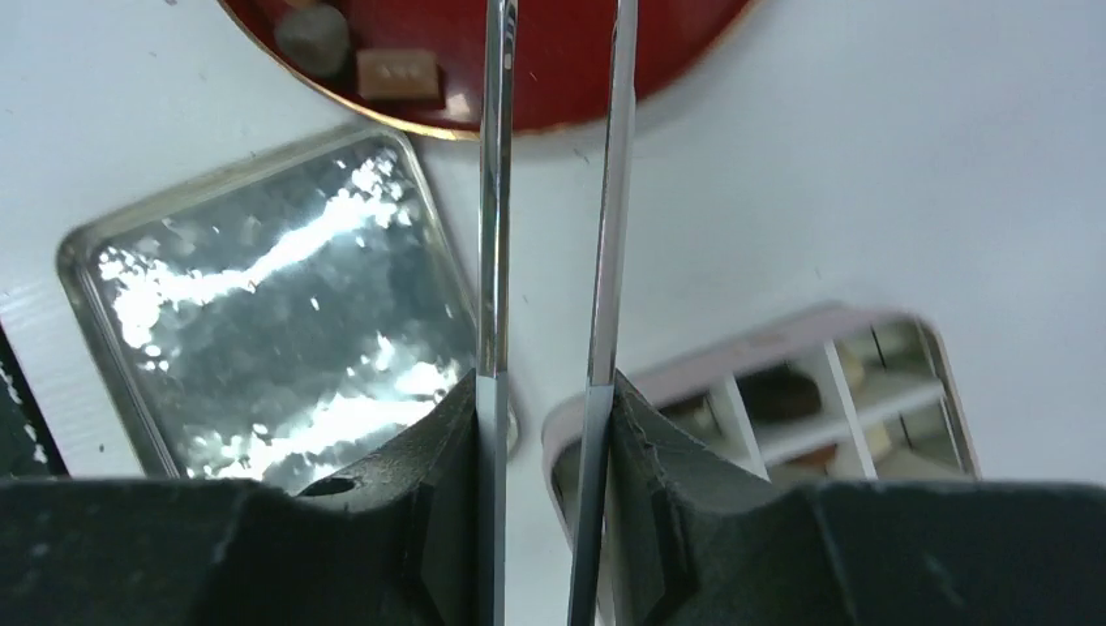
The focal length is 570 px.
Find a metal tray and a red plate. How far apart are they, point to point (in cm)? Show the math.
Metal tray: pixel (266, 287), depth ≈ 28.2 cm
Red plate: pixel (562, 71), depth ≈ 27.7 cm
Gap across the image ≈ 18.3 cm
Depth gap = 28.2 - 27.7 = 0.5 cm
Total distance = √(gap across the image² + depth gap²) = √(18.3² + 0.5²) = 18.3 cm
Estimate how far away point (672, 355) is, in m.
0.292
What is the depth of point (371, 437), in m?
0.290
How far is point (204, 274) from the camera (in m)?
0.281
